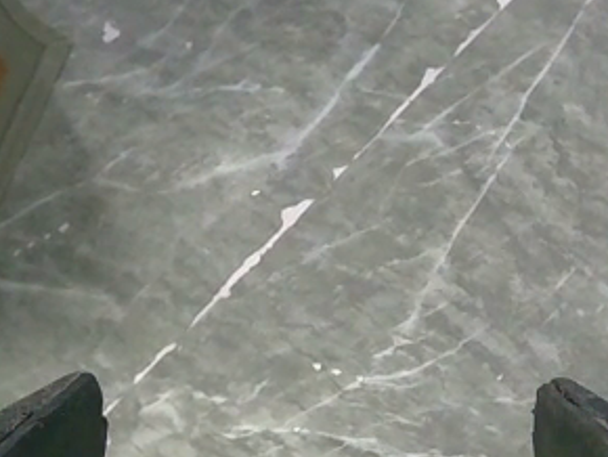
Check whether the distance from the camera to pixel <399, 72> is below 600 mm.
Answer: Yes.
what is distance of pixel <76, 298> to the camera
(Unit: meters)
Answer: 0.476
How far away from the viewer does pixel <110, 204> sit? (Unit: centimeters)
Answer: 49.7
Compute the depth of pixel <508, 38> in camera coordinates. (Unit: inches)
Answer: 20.1
